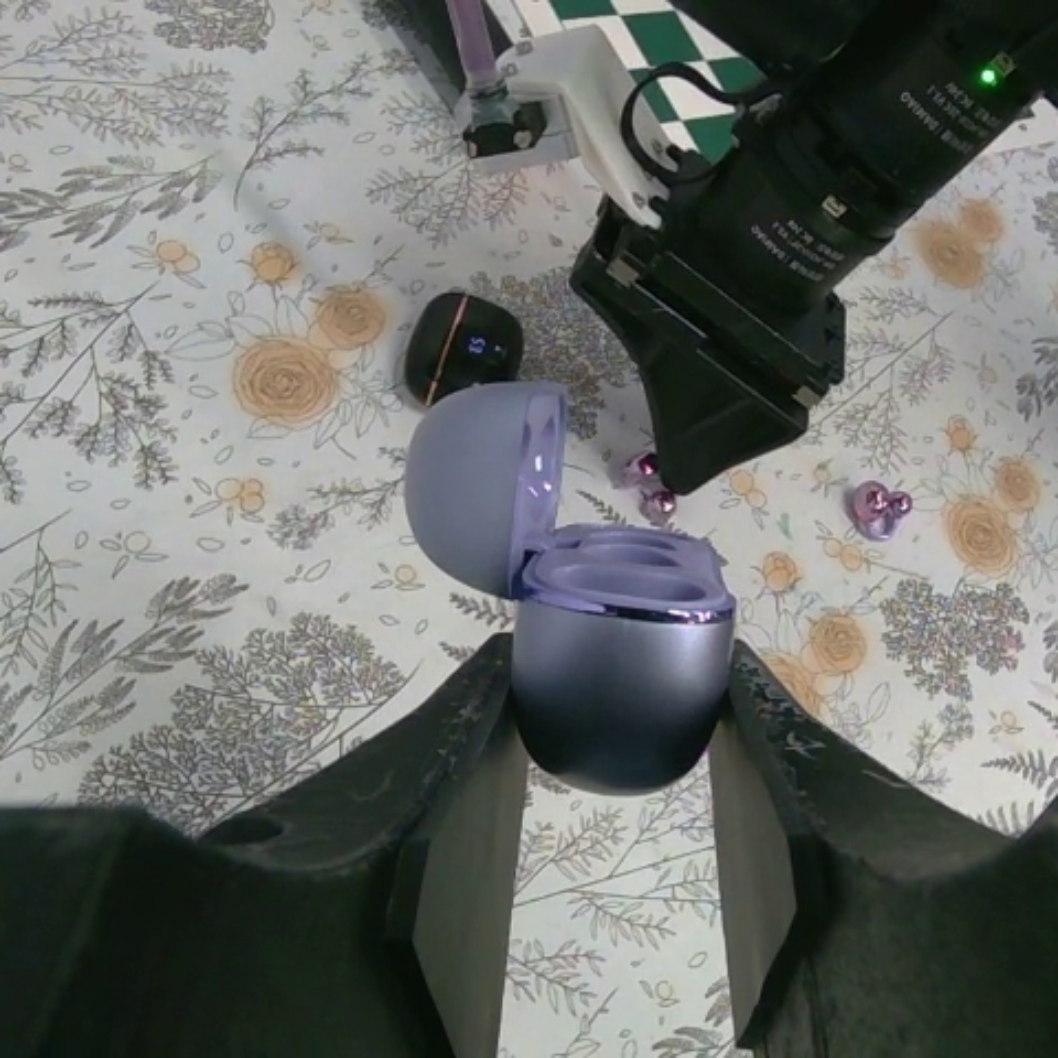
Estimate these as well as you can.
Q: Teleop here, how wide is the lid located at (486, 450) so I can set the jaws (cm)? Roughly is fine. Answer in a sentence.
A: The real width of the lid located at (486, 450) is roughly 2 centimeters.
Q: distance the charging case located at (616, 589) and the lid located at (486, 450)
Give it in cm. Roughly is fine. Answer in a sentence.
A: Going straight from the charging case located at (616, 589) to the lid located at (486, 450) covers 2 centimeters.
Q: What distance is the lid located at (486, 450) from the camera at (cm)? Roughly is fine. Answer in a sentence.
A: The camera is separated from the lid located at (486, 450) by 11 centimeters.
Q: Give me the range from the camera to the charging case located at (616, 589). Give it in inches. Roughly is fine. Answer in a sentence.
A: Measured from the camera, the charging case located at (616, 589) is 4 inches away.
